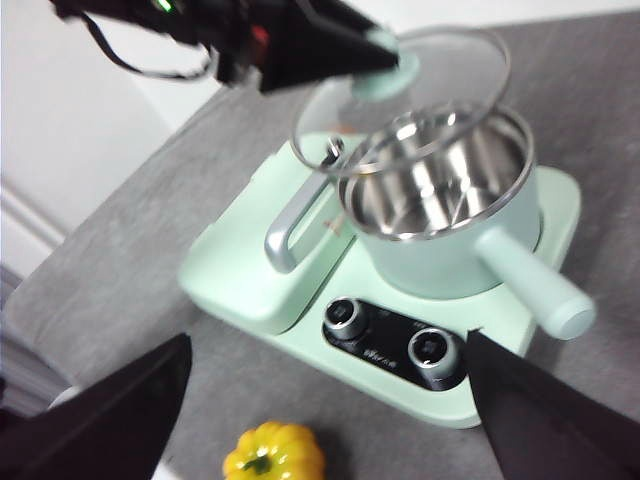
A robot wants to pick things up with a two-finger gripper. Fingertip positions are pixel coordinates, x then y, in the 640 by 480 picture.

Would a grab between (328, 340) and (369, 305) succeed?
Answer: Yes

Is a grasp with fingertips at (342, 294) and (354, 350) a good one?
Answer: Yes

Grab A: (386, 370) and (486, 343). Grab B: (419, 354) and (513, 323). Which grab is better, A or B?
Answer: A

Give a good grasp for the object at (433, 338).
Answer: [[390, 370], [482, 342]]

